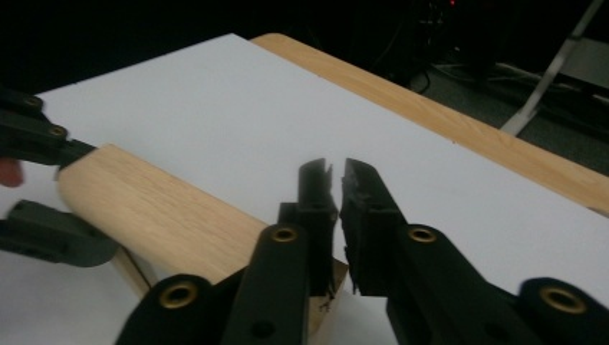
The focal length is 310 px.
Which is closer to the camera if you compare the point at (237, 51) and the point at (40, 216)?
point at (40, 216)
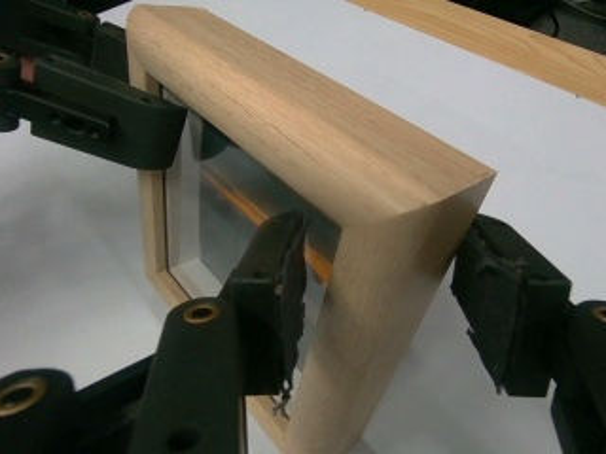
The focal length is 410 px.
Which is closer to the camera if you compare the point at (14, 123) and the post at (319, 114)?
post at (319, 114)
